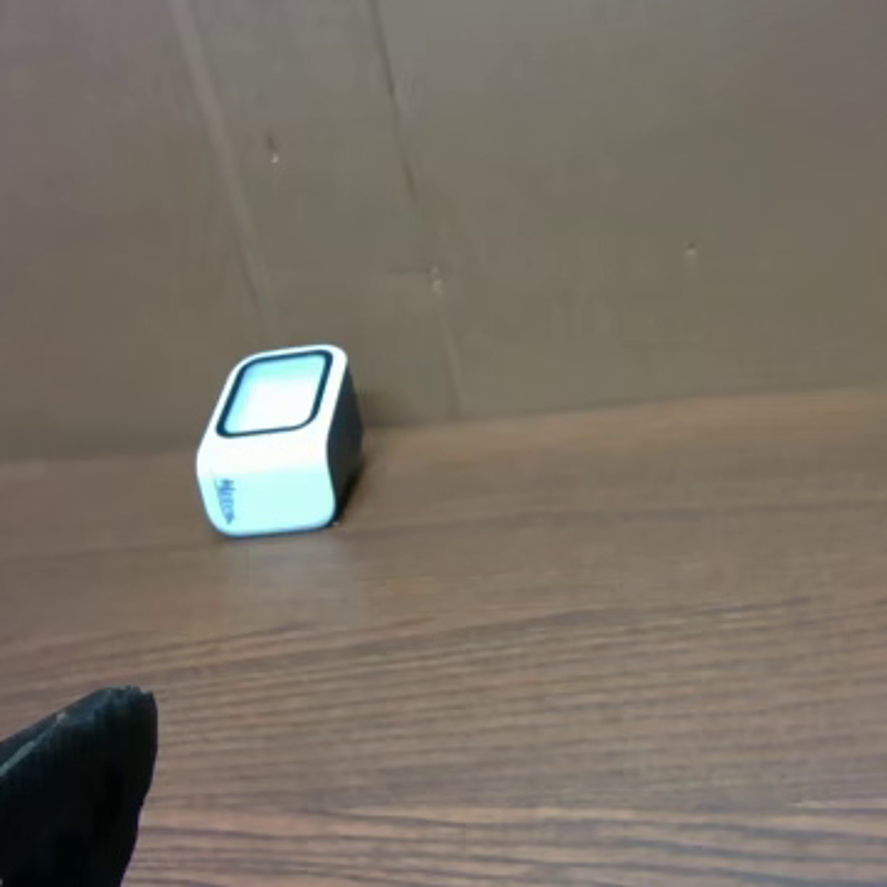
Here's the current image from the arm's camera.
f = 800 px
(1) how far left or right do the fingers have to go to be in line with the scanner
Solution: 166 mm left
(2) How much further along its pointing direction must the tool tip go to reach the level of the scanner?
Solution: roughly 392 mm
